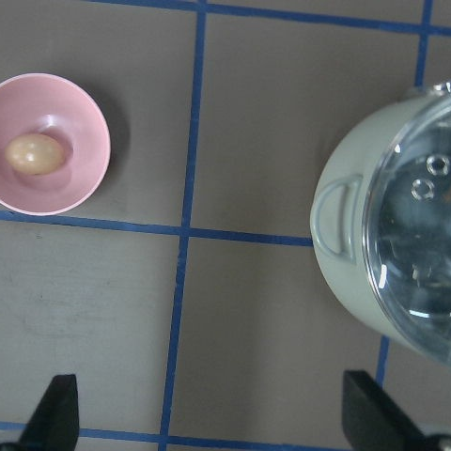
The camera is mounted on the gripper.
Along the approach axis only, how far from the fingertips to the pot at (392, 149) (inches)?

About 7.6 in.

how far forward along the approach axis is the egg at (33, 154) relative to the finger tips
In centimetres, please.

About 28.6 cm.

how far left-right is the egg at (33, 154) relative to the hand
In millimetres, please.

Left by 152 mm.

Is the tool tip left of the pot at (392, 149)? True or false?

True.

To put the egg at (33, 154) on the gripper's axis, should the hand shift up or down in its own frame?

Up.

